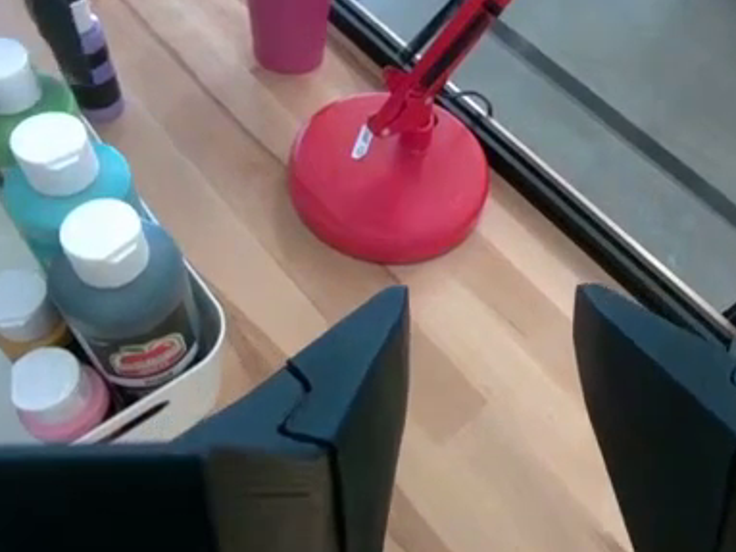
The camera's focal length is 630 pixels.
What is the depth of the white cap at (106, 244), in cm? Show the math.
True size: about 3.3 cm
Endpoints: (85, 202), (125, 283)
Size in pixels = sqrt((125 - 85)^2 + (283 - 202)^2) = 90 px
Depth = focal length * true size / size in pixels = 630 * 3.3 / 90 = 23.1 cm
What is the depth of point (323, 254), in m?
0.430
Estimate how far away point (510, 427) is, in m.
0.381
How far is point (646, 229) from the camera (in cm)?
161.5
